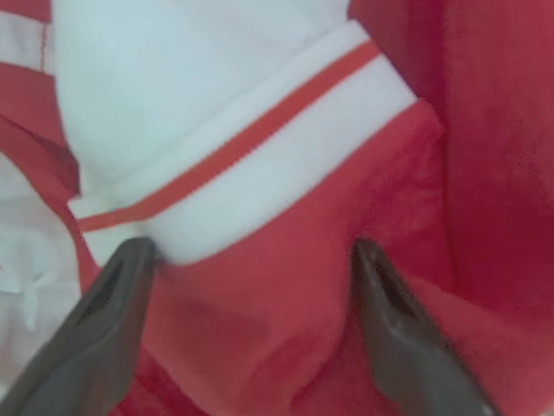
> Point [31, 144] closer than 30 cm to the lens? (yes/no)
yes
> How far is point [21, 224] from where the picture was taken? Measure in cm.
Looks like 12.2 cm.
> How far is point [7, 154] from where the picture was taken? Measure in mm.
The depth is 126 mm.
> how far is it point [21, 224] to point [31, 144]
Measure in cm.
I'd say 2.4 cm.
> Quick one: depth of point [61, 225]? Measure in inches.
5.0 in.
